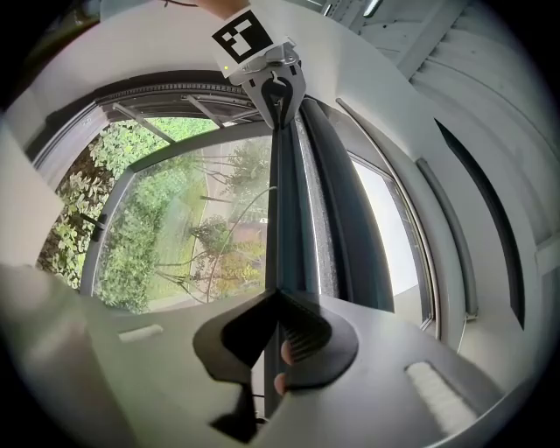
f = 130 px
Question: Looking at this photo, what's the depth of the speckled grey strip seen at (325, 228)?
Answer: 0.143 meters.

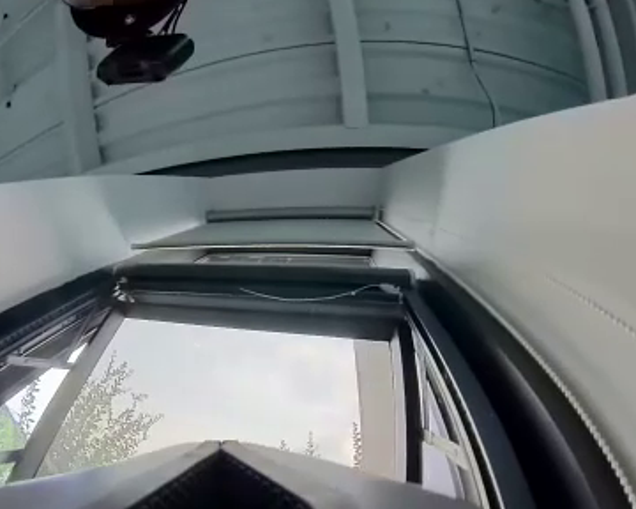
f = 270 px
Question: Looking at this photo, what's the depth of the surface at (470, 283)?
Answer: 0.415 meters.

